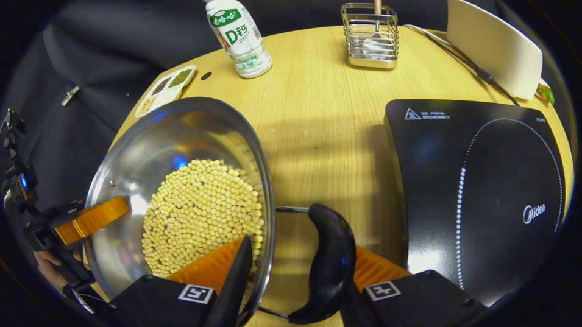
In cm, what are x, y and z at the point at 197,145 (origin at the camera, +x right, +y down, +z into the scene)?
(-10.5, -2.2, 20.0)

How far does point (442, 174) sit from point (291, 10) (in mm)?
584

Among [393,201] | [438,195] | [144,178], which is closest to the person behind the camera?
[438,195]

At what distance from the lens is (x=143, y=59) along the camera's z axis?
16.89 inches

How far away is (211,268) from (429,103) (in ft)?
0.69

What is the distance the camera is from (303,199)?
17.0 centimetres

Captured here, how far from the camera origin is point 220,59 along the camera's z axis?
389 mm

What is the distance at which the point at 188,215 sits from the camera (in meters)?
0.19

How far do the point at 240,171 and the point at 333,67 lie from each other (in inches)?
8.56

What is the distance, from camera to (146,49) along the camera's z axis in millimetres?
399

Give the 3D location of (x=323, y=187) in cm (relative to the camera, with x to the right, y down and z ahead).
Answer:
(2.9, 2.5, 17.1)

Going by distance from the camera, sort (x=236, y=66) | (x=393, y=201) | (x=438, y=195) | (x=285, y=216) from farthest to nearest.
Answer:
1. (x=236, y=66)
2. (x=285, y=216)
3. (x=393, y=201)
4. (x=438, y=195)

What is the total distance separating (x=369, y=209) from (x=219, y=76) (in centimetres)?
36.4

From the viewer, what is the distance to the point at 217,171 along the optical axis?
200 mm

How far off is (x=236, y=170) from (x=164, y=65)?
0.62 m

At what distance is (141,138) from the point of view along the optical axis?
0.608 ft

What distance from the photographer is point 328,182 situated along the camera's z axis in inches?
6.78

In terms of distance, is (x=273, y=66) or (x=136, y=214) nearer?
(x=136, y=214)

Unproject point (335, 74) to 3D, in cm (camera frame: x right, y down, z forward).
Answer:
(6.4, -14.2, 24.6)

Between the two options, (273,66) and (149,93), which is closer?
(273,66)

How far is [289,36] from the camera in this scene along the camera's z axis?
14.31 inches

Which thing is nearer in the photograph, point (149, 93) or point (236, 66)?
point (236, 66)

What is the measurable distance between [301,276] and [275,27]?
0.64 meters
